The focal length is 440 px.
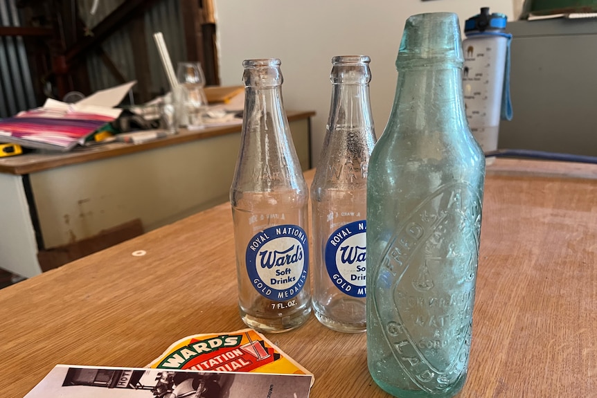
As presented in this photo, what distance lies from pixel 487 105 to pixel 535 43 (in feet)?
0.76

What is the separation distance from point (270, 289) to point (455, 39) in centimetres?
25

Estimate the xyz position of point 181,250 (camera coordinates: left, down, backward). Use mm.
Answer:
(165, 72, -618)

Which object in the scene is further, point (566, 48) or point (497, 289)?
point (566, 48)

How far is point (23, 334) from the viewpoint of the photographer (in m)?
0.42

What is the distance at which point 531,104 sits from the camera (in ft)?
3.59

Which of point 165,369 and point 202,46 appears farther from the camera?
point 202,46

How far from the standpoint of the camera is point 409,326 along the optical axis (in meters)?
0.30

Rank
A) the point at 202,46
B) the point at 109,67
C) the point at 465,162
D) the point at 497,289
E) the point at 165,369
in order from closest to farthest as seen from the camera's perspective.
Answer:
the point at 465,162 → the point at 165,369 → the point at 497,289 → the point at 202,46 → the point at 109,67

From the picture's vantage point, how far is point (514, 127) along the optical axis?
1129 mm

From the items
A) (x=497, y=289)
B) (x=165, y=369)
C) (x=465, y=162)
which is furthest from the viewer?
(x=497, y=289)

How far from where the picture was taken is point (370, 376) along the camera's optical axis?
34 centimetres

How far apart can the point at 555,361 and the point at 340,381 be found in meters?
0.18

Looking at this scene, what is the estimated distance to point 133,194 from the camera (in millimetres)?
1322

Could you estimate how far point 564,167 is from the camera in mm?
1007

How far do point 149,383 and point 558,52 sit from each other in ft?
3.69

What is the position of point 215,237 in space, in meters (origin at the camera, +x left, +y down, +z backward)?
(0.13, 0.06, -0.66)

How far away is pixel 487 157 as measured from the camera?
1.02 metres

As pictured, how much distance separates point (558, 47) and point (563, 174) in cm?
32

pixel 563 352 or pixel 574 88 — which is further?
pixel 574 88

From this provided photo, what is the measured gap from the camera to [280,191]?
41cm

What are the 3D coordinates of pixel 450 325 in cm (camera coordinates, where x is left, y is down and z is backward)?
(-10, 9, -30)

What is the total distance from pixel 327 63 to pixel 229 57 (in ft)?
1.81
